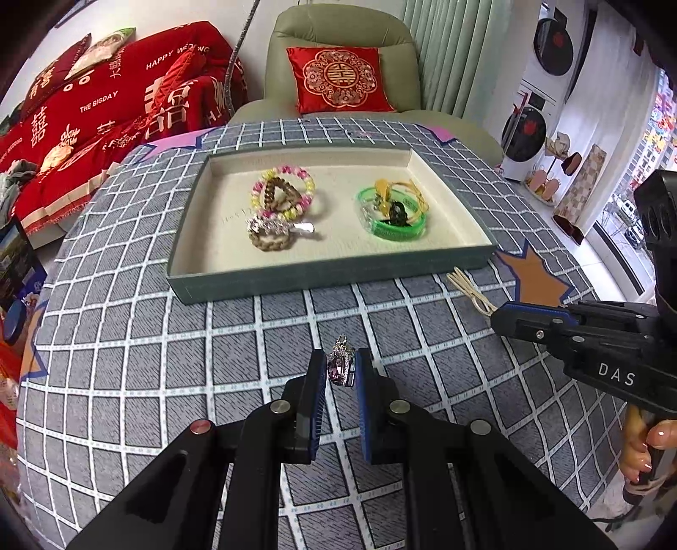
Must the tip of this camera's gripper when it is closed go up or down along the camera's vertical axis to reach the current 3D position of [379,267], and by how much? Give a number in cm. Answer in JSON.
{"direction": "up", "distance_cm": 5.2}

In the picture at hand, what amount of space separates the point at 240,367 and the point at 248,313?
4.2 centimetres

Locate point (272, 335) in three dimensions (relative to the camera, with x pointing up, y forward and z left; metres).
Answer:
(-0.033, 0.179, 0.049)

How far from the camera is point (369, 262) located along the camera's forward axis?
0.633 feet

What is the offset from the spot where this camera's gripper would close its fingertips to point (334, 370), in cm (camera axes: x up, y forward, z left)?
(-0.7, 0.0, 0.3)

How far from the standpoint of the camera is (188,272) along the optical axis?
7.59 inches

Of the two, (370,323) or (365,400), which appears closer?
(365,400)

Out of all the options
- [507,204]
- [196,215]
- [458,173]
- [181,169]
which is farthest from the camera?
[458,173]

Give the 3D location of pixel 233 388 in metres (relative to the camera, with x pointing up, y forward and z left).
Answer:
(-0.065, 0.153, 0.071)

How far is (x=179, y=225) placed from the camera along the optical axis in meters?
0.19

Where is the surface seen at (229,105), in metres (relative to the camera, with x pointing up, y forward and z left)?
(0.651, 0.688, 0.397)

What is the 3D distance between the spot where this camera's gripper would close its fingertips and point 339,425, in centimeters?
5.2

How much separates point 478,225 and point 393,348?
164 mm

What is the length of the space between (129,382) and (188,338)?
64 millimetres

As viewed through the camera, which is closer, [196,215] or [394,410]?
[394,410]

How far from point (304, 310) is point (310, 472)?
11.4cm

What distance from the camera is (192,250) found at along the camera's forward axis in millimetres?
206

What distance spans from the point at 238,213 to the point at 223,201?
0.115 feet

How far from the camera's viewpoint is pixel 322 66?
30.29 inches

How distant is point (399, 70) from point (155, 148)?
1157mm

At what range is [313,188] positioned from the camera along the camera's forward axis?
0.24 m

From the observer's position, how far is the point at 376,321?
195 mm

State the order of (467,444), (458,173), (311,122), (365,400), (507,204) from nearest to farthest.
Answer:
1. (467,444)
2. (365,400)
3. (507,204)
4. (458,173)
5. (311,122)

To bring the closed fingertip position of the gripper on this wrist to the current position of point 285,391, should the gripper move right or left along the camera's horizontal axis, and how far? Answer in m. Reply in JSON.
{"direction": "left", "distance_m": 0.021}

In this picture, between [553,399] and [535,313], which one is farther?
[553,399]

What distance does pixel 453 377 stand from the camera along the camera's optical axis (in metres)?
0.17

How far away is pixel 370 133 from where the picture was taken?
1.434 ft
